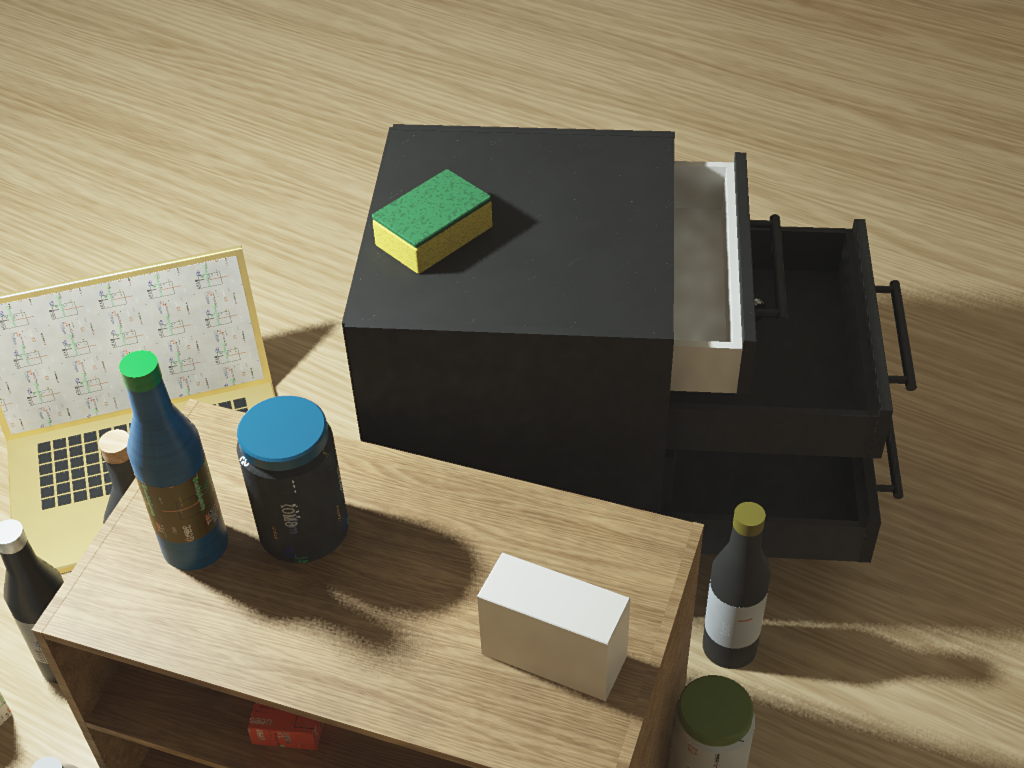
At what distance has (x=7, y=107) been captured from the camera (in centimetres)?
227.6

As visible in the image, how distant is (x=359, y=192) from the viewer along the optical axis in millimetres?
2094

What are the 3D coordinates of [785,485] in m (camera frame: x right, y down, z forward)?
(0.306, 0.114, 1.549)

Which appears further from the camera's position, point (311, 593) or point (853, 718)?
point (853, 718)

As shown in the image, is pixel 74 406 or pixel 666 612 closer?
pixel 666 612

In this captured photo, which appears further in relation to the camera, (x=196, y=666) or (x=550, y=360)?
(x=550, y=360)

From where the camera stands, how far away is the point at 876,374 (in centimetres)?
133.7

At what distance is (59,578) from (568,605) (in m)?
0.615

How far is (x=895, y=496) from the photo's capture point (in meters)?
1.492

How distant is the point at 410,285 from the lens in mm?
1301

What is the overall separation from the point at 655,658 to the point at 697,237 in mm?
498

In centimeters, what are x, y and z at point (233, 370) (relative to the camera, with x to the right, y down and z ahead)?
(-35.7, -1.7, 177.6)

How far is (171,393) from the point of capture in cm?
177.1

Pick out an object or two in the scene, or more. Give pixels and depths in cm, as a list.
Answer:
- box (554, 625): 108.1 cm
- sponge (432, 220): 130.6 cm

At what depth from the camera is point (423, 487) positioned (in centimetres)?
129.0

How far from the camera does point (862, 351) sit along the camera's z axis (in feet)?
4.517

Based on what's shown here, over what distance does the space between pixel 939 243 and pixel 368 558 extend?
110.5 centimetres

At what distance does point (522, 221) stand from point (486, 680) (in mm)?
461
